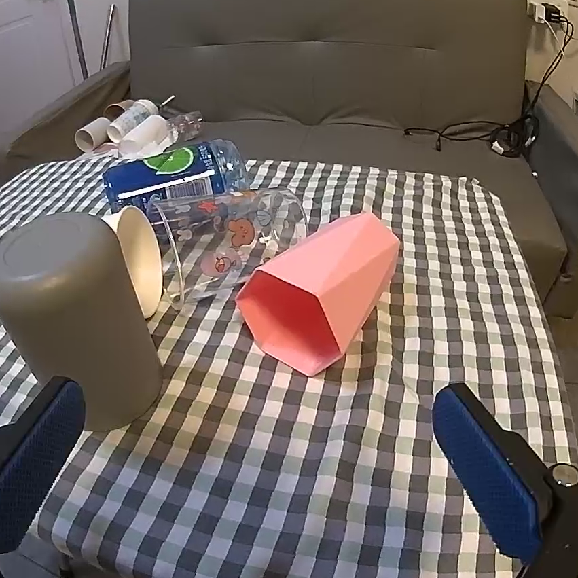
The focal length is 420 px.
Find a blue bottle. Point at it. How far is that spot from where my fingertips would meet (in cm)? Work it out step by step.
Where the fingertips would meet: pixel (264, 376), depth ≈ 12.9 cm
Blue bottle: pixel (202, 168), depth ≈ 31.0 cm
Ahead = object depth − fingertip depth = 31.0 − 12.9 = 18.1 cm
Right of the fingertips ≈ -4.6 cm
Down from the fingertips ≈ -10.7 cm
Distance = √(ahead² + right² + down²) = √(18.1² + (-4.6)² + (-10.7)²) = 21.5 cm
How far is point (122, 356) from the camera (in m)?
0.187
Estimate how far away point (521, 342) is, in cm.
23.0
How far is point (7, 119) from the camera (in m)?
1.602
